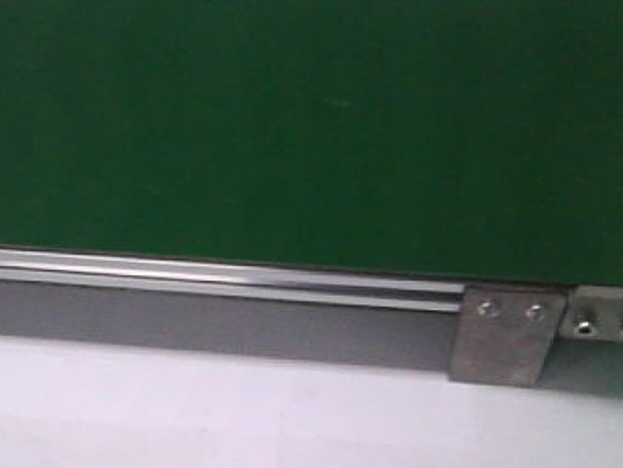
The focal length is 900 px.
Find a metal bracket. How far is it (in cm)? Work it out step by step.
Location: (506, 333)
Endpoints: (456, 331), (555, 338)
Apparent size = √((555 - 456)² + (338 - 331)²) = 99 px
Physical size ≈ 3.4 cm
Depth = focal length × physical size / apparent size = 900 × 3.4 / 99 = 30.9 cm
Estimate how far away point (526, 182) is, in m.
0.328
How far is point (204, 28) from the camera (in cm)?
38.6
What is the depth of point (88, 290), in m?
0.411
